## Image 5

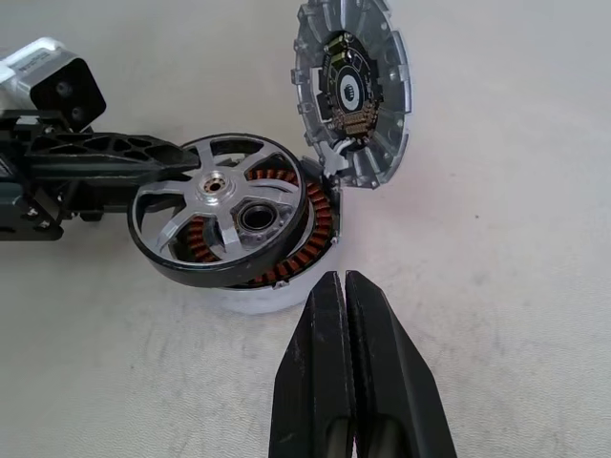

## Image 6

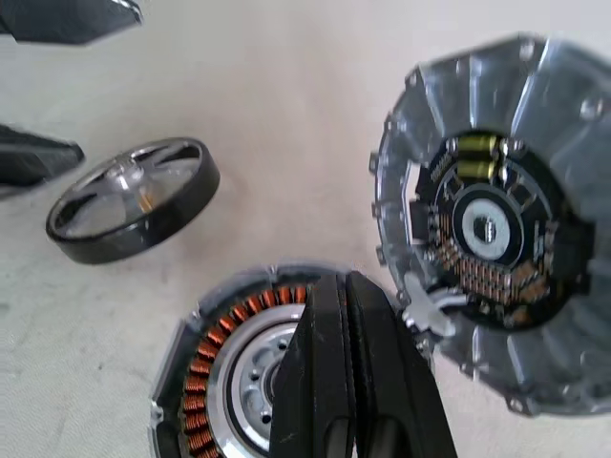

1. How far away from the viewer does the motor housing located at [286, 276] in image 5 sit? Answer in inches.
6.2 inches
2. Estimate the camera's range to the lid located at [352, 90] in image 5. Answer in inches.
6.0 inches
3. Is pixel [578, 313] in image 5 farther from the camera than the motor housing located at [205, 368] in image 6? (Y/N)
Y
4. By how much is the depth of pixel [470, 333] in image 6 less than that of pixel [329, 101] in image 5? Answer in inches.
2.6 inches
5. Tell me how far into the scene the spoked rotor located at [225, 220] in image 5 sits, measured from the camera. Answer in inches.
5.9 inches
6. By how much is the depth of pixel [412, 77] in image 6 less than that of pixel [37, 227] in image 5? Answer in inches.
2.5 inches
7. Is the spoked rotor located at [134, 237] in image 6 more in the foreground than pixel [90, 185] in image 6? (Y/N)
Y
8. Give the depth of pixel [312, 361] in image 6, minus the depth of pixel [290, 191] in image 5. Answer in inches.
-3.8 inches
